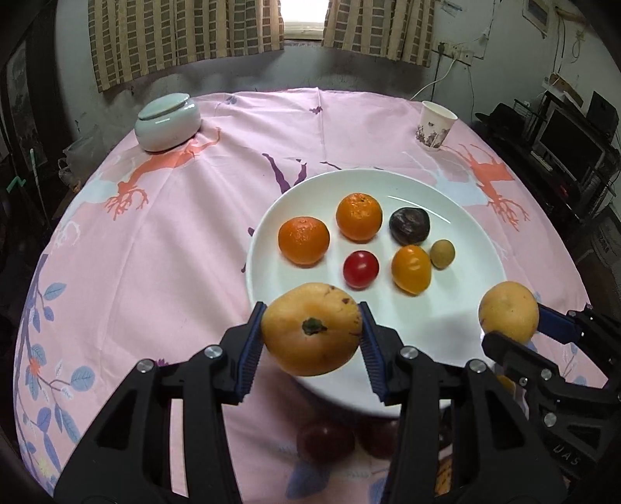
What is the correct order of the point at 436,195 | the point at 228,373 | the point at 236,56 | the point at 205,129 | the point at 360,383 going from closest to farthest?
the point at 228,373 → the point at 360,383 → the point at 436,195 → the point at 205,129 → the point at 236,56

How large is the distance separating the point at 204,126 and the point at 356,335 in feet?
1.562

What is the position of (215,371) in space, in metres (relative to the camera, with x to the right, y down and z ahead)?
(-0.032, 0.043, 0.069)

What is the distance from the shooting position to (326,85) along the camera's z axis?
903 millimetres

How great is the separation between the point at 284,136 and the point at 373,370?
391mm

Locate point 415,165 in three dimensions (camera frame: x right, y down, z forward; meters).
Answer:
(0.170, -0.131, 0.347)

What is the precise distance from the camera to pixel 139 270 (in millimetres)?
209

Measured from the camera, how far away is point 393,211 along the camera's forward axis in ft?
0.864

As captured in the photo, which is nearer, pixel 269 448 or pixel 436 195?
pixel 269 448

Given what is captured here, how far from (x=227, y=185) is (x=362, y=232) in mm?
187

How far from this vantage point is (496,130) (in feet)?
2.668

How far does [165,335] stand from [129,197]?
0.235 m

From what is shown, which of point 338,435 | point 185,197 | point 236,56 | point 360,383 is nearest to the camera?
point 338,435

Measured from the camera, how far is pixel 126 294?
0.623 ft

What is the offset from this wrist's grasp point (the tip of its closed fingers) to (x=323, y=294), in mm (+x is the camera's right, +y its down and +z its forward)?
(6, -14, -28)

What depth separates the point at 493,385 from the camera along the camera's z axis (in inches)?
1.98

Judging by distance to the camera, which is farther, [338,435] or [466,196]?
[466,196]

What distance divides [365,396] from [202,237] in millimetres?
218

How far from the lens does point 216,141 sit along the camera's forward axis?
0.370 m

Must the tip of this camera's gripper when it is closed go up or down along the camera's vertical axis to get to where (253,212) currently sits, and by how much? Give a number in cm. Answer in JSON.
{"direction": "up", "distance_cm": 7.3}

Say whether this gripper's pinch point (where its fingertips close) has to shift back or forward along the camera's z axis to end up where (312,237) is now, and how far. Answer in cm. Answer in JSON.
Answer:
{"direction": "forward", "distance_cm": 7.1}

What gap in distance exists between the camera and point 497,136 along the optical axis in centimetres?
83.7

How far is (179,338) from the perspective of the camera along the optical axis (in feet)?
0.570

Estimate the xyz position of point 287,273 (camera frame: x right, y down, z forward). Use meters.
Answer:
(-0.021, 0.024, 0.211)

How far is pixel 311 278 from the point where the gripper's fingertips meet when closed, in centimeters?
8.2

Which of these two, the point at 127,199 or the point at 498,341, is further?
the point at 127,199

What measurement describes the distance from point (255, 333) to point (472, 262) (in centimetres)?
24.2
